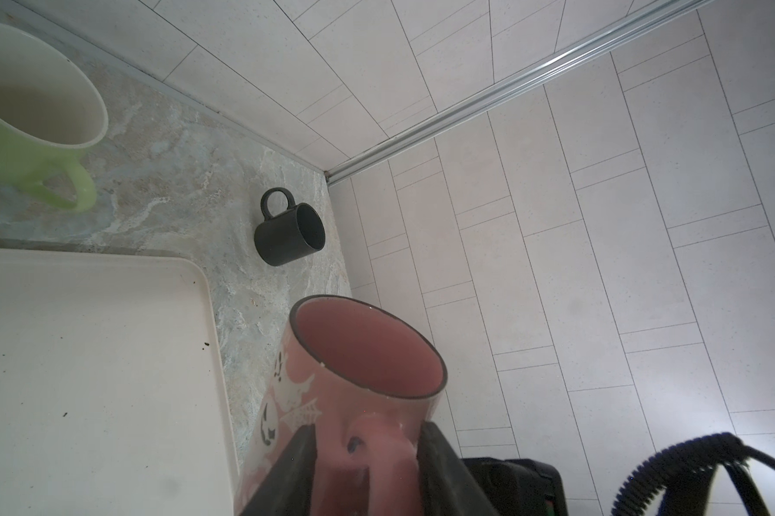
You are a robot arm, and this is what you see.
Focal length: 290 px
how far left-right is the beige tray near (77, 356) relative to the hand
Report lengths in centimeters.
Left by 26.8 centimeters.

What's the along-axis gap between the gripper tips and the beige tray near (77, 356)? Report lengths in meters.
0.153 meters.

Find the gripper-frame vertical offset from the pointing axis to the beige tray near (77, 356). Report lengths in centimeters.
Down by 9.9 centimeters.

